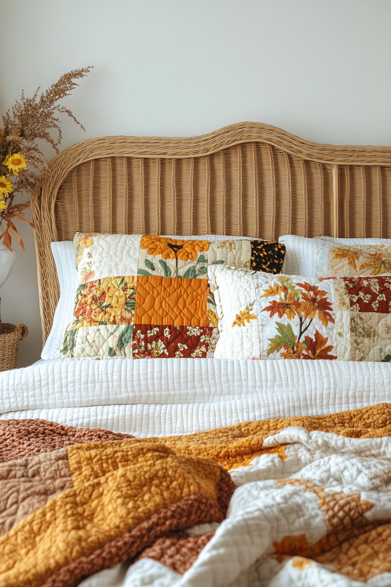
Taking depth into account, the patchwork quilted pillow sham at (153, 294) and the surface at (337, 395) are 0.63 m apart.
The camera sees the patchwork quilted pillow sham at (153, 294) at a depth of 1.90 m.
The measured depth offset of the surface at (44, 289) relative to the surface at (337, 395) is 0.76 m.
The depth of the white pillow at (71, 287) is 2.18 m.
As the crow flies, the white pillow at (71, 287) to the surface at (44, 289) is 0.16 m.
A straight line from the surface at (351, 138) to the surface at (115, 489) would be 1.74 m long.
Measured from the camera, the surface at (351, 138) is 2.42 m away.
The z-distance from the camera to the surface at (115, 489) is 1.10 m.
